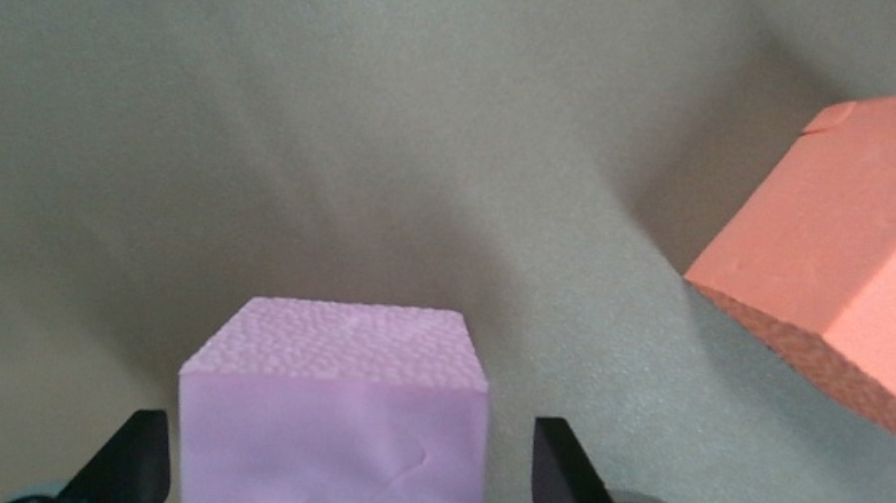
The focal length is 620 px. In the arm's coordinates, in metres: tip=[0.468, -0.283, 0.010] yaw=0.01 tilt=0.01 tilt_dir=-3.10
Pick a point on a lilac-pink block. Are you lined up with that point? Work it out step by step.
Lilac-pink block: pixel (334, 415)
Going straight down, the gripper lands at: (352, 448)
Error right in the picture ≈ 0.000 m
Error up in the picture ≈ 0.027 m
Picture right, in the arm's axes = (cos(yaw), sin(yaw)) = (cos(0.01), sin(0.01)) = (1.000, 0.010)
Picture up, in the arm's axes = (-sin(yaw), cos(yaw)) = (-0.010, 1.000)
Move = error right × picture right + error up × picture up = 0.000 × (1.000, 0.010) + 0.027 × (-0.010, 1.000) = (0.000, 0.027) m
New position = tip + move = (0.468, -0.283) + (0.000, 0.027) = (0.468, -0.256) m
Distance to move = √(0.000² + 0.027²) = 0.027 m
Lined up (within 0.02 m)? 0.027 ≥ 0.02, so no
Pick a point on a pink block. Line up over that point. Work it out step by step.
Pink block: pixel (800, 266)
Going straight down, the gripper lands at: (352, 448)
Error right in the picture ≈ 0.103 m
Error up in the picture ≈ 0.051 m
Picture right, in the arm's axes = (cos(yaw), sin(yaw)) = (cos(0.01), sin(0.01)) = (1.000, 0.010)
Picture up, in the arm's axes = (-sin(yaw), cos(yaw)) = (-0.010, 1.000)
Move = error right × picture right + error up × picture up = 0.103 × (1.000, 0.010) + 0.051 × (-0.010, 1.000) = (0.102, 0.052) m
New position = tip + move = (0.468, -0.283) + (0.102, 0.052) = (0.570, -0.231) m
Distance to move = √(0.102² + 0.052²) = 0.114 m
Lined up to begin with (within 0.02 m)? 0.114 ≥ 0.02, so no
